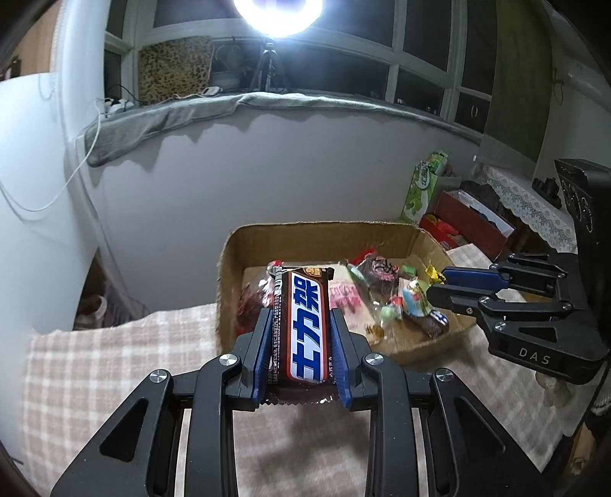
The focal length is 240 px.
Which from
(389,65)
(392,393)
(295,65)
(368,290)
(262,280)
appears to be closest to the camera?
(392,393)

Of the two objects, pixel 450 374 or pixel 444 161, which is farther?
pixel 444 161

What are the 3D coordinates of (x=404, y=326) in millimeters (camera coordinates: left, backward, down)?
(-117, -241, 82)

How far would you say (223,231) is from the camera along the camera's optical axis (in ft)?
2.14

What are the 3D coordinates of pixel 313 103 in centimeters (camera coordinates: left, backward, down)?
(-3.1, -51.4, -38.5)

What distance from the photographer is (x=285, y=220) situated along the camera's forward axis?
713 millimetres

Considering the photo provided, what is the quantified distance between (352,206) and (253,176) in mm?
363

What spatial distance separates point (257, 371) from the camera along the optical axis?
76mm

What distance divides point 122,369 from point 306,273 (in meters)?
0.23

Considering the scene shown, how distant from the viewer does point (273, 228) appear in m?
0.27

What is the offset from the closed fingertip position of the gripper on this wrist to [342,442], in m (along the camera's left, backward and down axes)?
(-0.036, -0.022, 0.126)

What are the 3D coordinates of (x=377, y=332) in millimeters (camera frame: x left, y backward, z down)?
(-70, -198, 71)

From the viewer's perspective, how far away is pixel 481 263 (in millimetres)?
347

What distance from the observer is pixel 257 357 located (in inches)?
3.25

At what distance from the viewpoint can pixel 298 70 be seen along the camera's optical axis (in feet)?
3.35

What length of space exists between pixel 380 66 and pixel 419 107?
50.1 cm

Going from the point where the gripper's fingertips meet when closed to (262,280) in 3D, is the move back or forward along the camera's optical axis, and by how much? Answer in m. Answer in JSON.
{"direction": "forward", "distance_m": 0.077}

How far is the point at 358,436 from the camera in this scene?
0.512 ft

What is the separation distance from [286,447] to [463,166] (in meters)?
1.24

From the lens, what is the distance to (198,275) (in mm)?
715

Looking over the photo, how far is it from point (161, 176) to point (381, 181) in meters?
0.69

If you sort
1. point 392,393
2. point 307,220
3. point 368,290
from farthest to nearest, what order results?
point 307,220 → point 368,290 → point 392,393

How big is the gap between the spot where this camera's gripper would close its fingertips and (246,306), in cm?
9.1

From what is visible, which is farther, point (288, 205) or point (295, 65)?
point (295, 65)

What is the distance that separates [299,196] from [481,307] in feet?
2.03

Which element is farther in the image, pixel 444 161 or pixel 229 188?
pixel 444 161

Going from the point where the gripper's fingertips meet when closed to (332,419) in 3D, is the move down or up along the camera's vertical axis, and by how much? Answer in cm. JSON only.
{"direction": "down", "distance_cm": 11.1}
